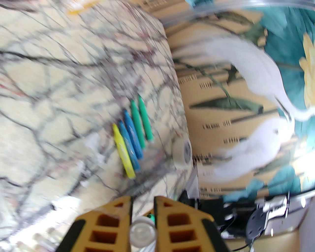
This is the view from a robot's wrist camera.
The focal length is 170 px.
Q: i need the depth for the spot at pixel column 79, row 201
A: approx. 22.8cm
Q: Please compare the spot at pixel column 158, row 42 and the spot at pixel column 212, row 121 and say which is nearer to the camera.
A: the spot at pixel column 158, row 42
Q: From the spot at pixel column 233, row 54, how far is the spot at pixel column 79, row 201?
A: approx. 74.3cm
